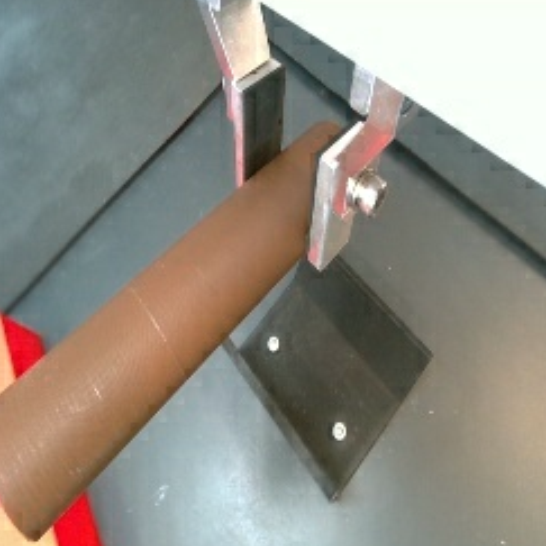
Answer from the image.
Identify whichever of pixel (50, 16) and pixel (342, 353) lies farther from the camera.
pixel (50, 16)
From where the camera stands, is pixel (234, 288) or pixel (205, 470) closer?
pixel (234, 288)
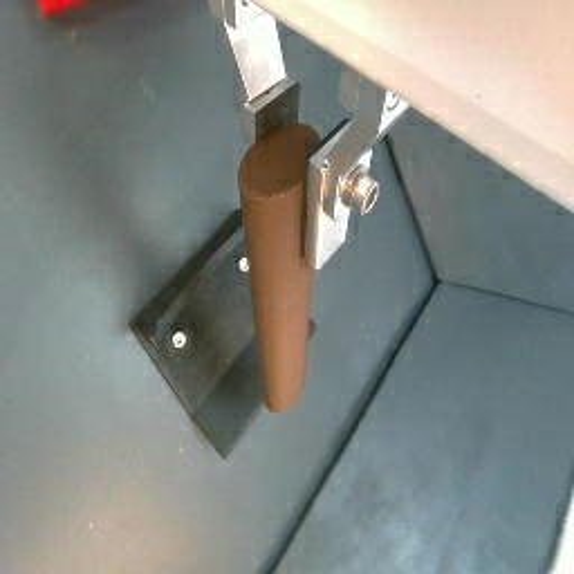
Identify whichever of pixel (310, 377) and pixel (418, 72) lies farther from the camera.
pixel (310, 377)
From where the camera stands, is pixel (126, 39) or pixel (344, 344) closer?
pixel (126, 39)
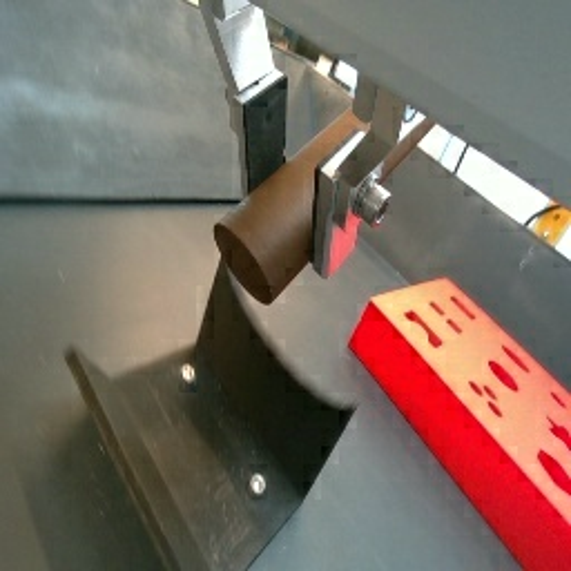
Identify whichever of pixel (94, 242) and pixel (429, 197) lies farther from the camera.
pixel (429, 197)
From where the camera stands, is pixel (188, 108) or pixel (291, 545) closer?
pixel (291, 545)
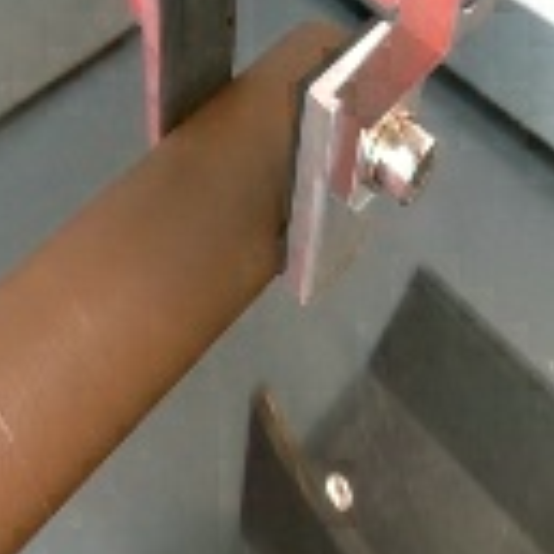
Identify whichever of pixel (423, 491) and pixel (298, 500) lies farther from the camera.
pixel (423, 491)
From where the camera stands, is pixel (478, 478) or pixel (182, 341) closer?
pixel (182, 341)
